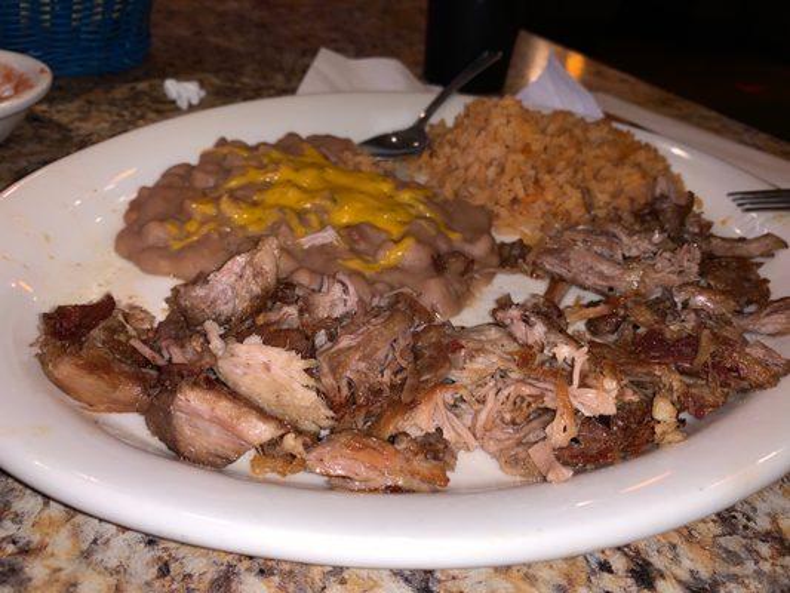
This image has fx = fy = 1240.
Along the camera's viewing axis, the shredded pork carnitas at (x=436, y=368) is forty-two centimetres out.
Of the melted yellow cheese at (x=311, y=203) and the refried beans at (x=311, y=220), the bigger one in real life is the refried beans.
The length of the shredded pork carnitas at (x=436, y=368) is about twenty-five centimetres.
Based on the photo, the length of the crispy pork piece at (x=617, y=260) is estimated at seven centimetres.
